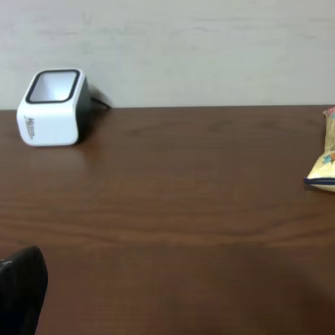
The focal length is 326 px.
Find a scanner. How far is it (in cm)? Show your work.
Pixel: (52, 106)
Endpoints: (18, 107), (90, 107)
Span in the image = 90 - 18 = 72 px
Actual span: about 10.8 cm
Depth = focal length * actual span / span in the image = 326 * 10.8 / 72 = 48.9 cm
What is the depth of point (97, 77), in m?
0.60
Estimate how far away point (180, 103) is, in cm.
62.4
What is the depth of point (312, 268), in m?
0.29
